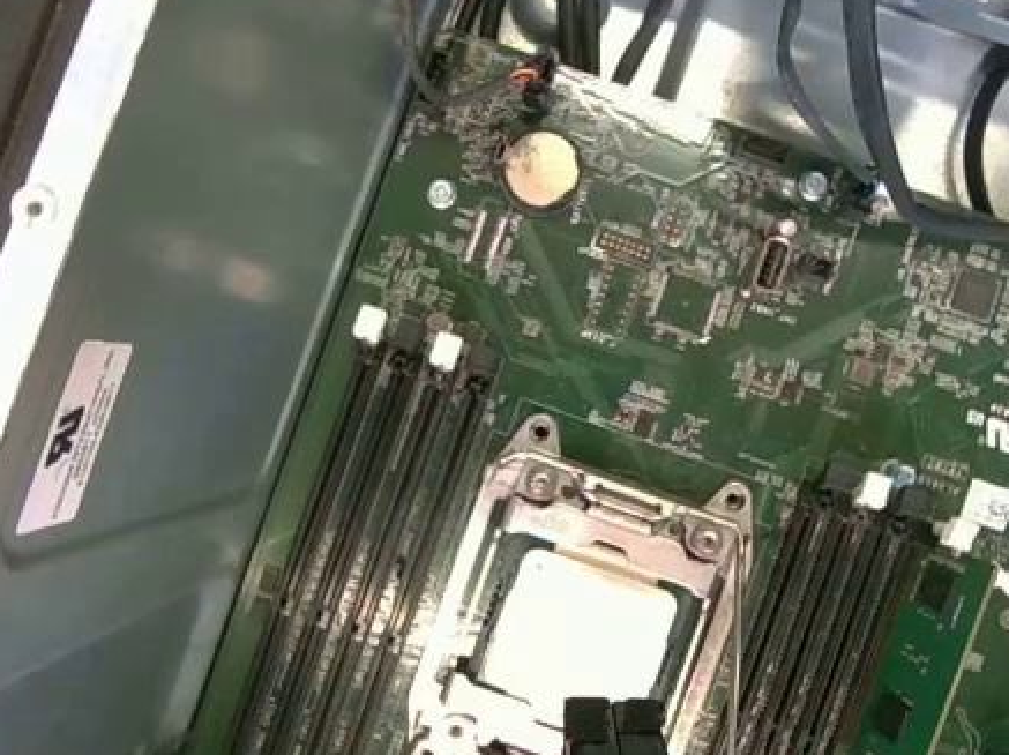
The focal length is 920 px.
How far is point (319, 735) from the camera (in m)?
0.245
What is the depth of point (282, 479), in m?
0.248
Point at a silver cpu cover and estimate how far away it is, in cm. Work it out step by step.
Position in the image: (594, 585)
Edge pixels: (448, 584), (715, 673)
Size in pixels = √((715 − 448)² + (673 − 584)²) = 281 px
Physical size ≈ 7.5 cm
Distance from the camera = focal length × physical size / size in pixels = 920 × 7.5 / 281 = 24.6 cm
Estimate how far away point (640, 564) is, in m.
0.240
